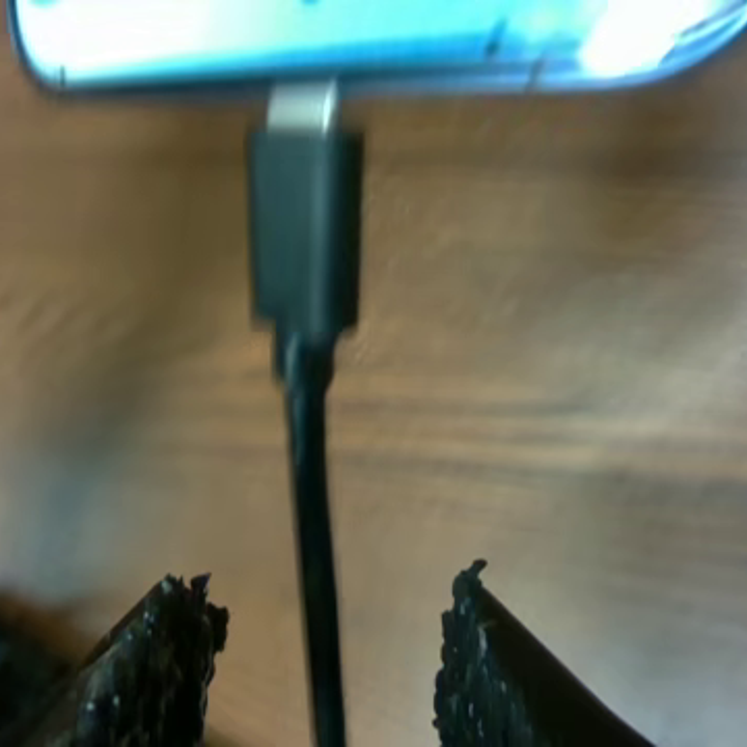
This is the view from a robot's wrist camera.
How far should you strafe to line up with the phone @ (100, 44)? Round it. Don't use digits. left: one inch
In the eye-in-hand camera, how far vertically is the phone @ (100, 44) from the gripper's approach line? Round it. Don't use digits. up: three inches
